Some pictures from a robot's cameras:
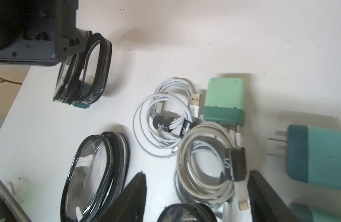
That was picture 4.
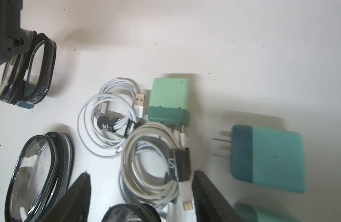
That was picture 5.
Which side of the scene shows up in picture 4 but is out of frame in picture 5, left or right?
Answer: Left
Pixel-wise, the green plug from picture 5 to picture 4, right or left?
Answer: Right
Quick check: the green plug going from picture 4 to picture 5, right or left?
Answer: Left
